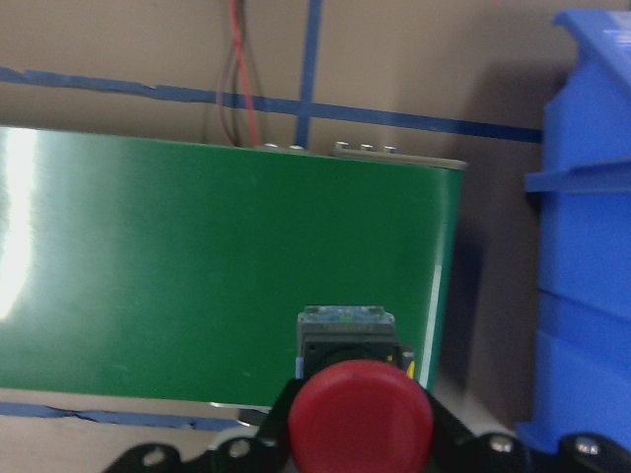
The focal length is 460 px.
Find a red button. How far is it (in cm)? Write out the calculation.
Location: (360, 418)
Endpoints: (289, 416), (432, 416)
Size in the image = 432 - 289 = 143 px
True size ≈ 3.8 cm
Depth = focal length * true size / size in the image = 460 * 3.8 / 143 = 12.2 cm
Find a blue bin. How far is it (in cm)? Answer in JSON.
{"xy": [584, 337], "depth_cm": 28.7}
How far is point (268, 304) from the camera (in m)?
0.27
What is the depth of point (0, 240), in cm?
25.5
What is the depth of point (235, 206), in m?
0.26
